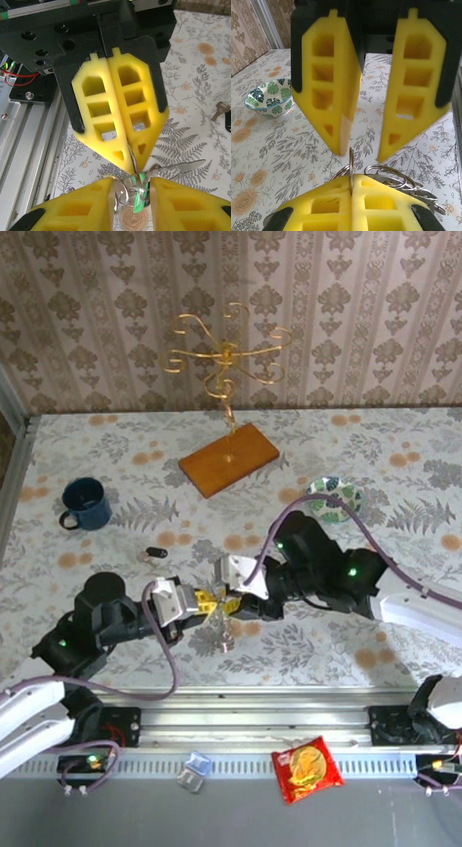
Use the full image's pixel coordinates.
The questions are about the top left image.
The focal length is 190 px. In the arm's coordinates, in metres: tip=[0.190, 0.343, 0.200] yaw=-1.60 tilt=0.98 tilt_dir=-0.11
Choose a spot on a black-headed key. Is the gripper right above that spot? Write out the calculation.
Black-headed key: pixel (229, 119)
Going straight down, the gripper lands at: (115, 211)
Gap right in the picture ≈ 0.206 m
Gap up in the picture ≈ 0.148 m
Picture right, in the arm's axes = (cos(yaw), sin(yaw)) = (cos(-1.60), sin(-1.60)) = (-0.029, -1.000)
Picture up, in the arm's axes = (-sin(yaw), cos(yaw)) = (1.000, -0.029)
Move = gap right * picture right + gap up * picture up = 0.206 * (-0.029, -1.000) + 0.148 * (1.000, -0.029) = (0.142, -0.210) m
Target = tip + move = (0.190, 0.343) + (0.142, -0.210) = (0.332, 0.133) m
Distance to move = sqrt(0.142^2 + (-0.210)^2) = 0.254 m
Lined up (within 0.02 m)? 0.254 >= 0.02, so no
